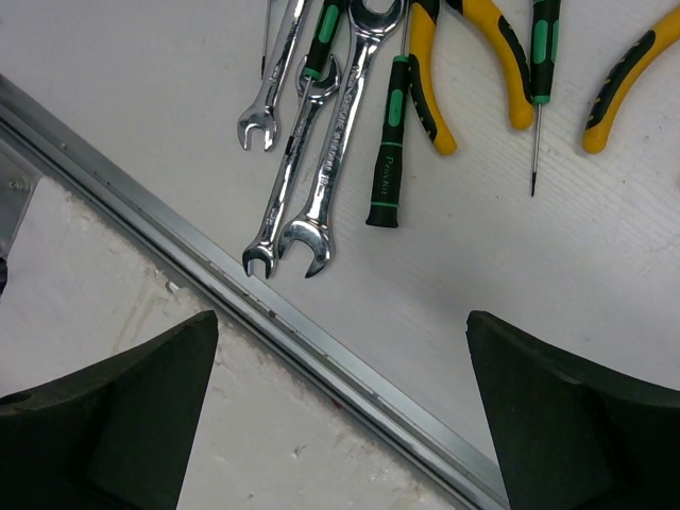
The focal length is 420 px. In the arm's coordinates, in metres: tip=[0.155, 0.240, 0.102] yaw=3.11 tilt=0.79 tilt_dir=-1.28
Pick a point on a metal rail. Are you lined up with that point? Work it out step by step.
Metal rail: at (214, 288)
Spot straight below the gripper: (399, 277)
Gap right in the image ≈ -0.137 m
Gap up in the image ≈ -0.013 m
Image right, in the arm's axes = (cos(yaw), sin(yaw)) = (cos(3.11), sin(3.11)) = (-1.000, 0.032)
Image up, in the arm's axes = (-sin(yaw), cos(yaw)) = (-0.032, -1.000)
Move = gap right × image right + gap up × image up = -0.137 × (-1.000, 0.032) + (-0.013) × (-0.032, -1.000) = (0.137, 0.009) m
Goal = tip + move = (0.155, 0.240) + (0.137, 0.009) = (0.292, 0.249) m
Length of the move = √(0.137² + 0.009²) = 0.137 m
Lined up (within 0.02 m)? 0.137 ≥ 0.02, so no
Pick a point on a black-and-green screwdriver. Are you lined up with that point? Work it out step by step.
Black-and-green screwdriver: at (390, 149)
Spot straight below the gripper: (399, 277)
Gap right in the image ≈ -0.002 m
Gap up in the image ≈ 0.076 m
Image right, in the arm's axes = (cos(yaw), sin(yaw)) = (cos(3.11), sin(3.11)) = (-1.000, 0.032)
Image up, in the arm's axes = (-sin(yaw), cos(yaw)) = (-0.032, -1.000)
Move = gap right × image right + gap up × image up = -0.002 × (-1.000, 0.032) + 0.076 × (-0.032, -1.000) = (0.000, -0.076) m
Goal = tip + move = (0.155, 0.240) + (0.000, -0.076) = (0.155, 0.164) m
Length of the move = √(0.000² + (-0.076)²) = 0.076 m
Lined up (within 0.02 m)? 0.076 ≥ 0.02, so no
